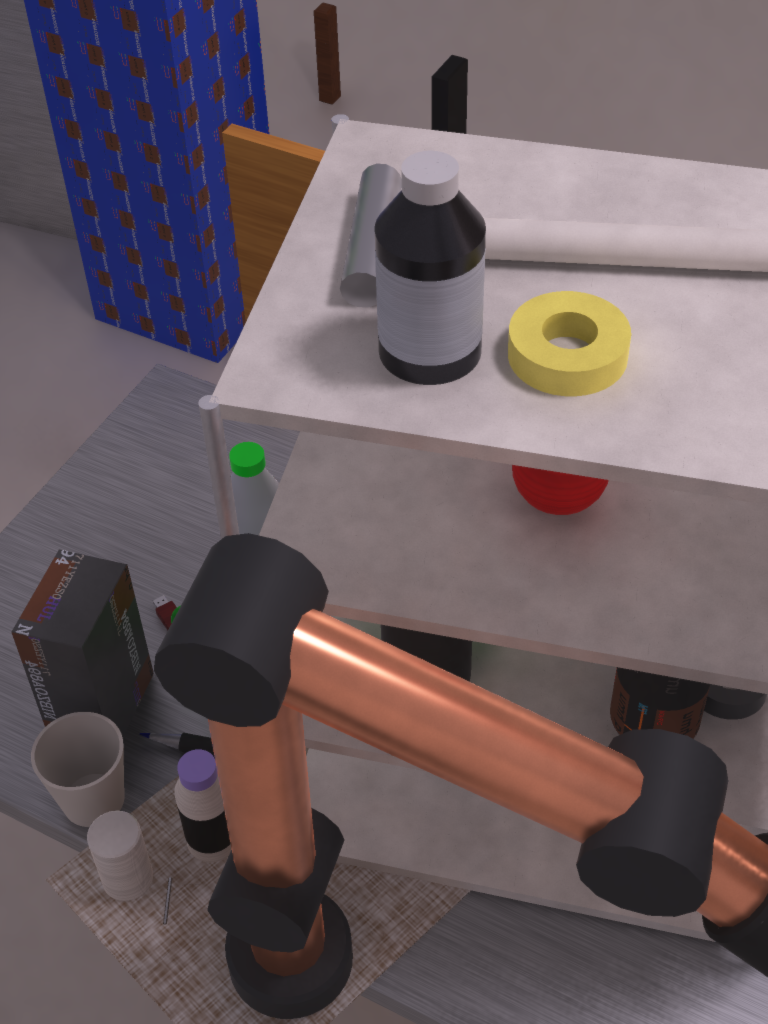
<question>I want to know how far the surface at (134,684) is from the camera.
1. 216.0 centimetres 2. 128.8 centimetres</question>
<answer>2. 128.8 centimetres</answer>
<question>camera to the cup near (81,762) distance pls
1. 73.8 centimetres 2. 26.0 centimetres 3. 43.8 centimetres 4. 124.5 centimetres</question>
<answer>4. 124.5 centimetres</answer>
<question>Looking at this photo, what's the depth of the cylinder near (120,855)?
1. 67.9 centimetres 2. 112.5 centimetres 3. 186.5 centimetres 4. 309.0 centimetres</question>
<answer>2. 112.5 centimetres</answer>
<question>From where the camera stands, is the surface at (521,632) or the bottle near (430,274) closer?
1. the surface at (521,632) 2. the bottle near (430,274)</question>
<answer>2. the bottle near (430,274)</answer>
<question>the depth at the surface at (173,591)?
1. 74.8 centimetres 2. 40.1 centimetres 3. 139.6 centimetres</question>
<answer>3. 139.6 centimetres</answer>
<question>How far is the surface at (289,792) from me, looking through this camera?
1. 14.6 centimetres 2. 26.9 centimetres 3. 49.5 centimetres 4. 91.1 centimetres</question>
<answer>4. 91.1 centimetres</answer>
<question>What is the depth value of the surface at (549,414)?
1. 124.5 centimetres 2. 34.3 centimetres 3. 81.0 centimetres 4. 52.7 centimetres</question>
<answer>3. 81.0 centimetres</answer>
